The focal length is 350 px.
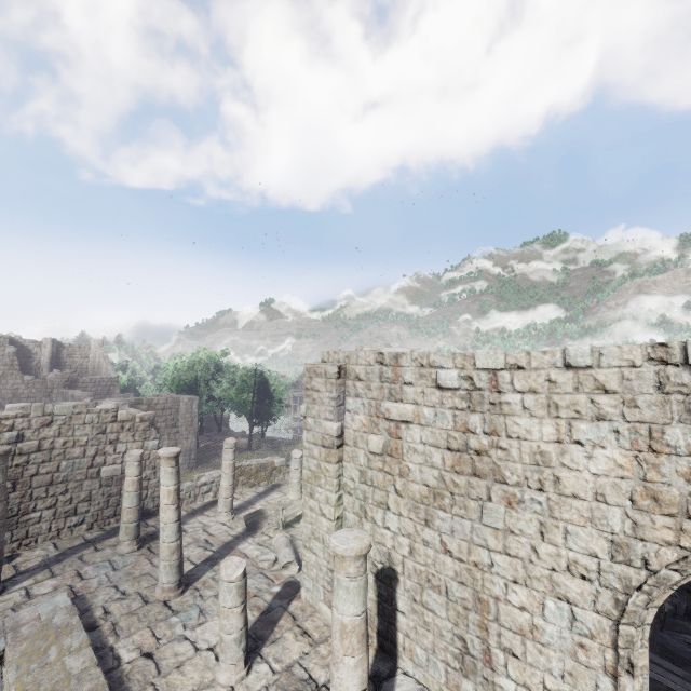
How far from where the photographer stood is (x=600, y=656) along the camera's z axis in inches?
205

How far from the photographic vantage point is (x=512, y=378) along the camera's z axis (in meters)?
6.36

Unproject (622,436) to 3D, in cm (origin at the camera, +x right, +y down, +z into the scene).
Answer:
(417, 137, 521)

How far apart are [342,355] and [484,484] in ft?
14.5

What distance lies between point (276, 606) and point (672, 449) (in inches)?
376

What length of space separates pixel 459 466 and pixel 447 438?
22.6 inches

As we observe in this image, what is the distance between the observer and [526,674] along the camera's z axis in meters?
5.88

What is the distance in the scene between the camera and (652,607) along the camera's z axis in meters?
4.97

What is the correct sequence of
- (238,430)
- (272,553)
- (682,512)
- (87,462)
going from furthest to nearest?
(238,430), (87,462), (272,553), (682,512)

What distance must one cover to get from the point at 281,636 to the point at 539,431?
301 inches

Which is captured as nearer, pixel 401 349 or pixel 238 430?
pixel 401 349

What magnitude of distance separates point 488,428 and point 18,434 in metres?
15.0

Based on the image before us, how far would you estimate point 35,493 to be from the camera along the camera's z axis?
12.1m

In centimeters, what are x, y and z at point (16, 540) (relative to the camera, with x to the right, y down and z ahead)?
(-1118, 663, 1175)

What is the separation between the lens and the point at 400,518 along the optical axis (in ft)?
25.4

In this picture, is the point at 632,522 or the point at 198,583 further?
the point at 198,583

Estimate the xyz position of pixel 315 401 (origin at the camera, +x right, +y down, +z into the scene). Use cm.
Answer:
(-80, 149, 927)

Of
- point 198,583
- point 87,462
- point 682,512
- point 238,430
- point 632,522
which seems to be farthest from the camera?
point 238,430

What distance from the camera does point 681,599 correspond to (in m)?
9.70

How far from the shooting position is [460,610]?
22.0ft

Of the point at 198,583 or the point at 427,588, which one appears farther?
the point at 198,583

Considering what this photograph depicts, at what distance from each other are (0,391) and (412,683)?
4467 cm

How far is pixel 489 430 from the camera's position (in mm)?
6566
